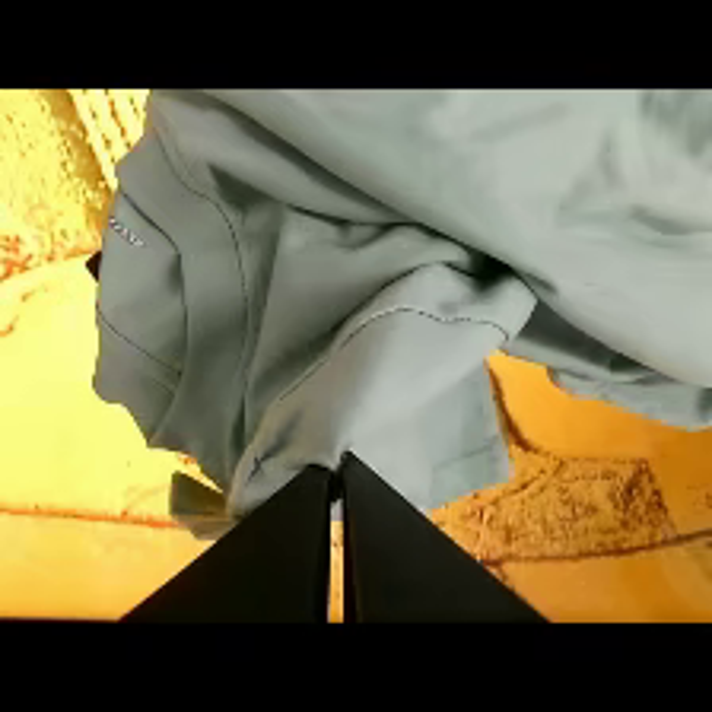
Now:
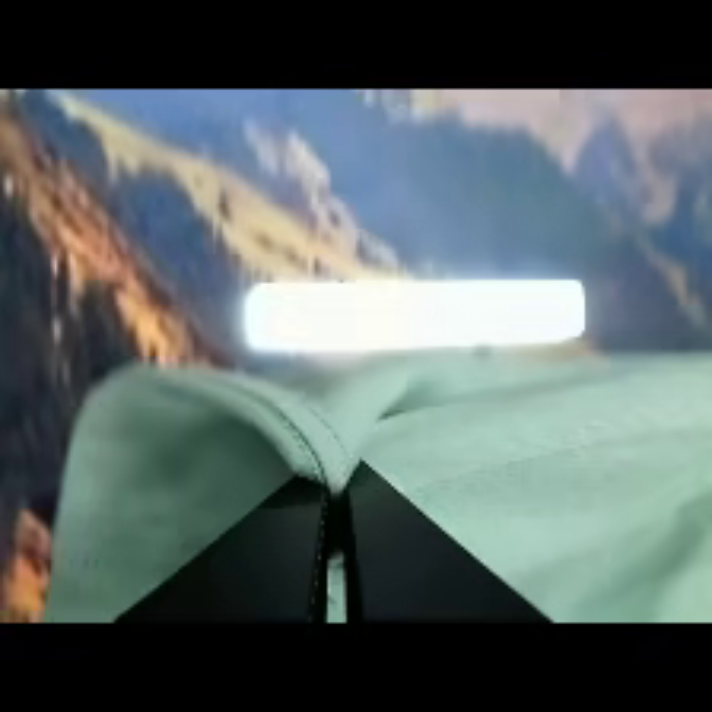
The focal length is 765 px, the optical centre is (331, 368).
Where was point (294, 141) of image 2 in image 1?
out of view
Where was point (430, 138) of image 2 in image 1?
out of view
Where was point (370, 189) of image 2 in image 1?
out of view
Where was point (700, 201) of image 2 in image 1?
out of view
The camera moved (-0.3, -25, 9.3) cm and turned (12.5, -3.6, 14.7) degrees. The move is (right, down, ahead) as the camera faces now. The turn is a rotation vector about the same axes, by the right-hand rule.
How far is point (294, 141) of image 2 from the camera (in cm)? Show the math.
Same point in image 1: out of view, so can't triangulate
Depth ≈ 24.5 cm
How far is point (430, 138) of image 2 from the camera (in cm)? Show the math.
Same point in image 1: out of view, so can't triangulate
Depth ≈ 25.4 cm
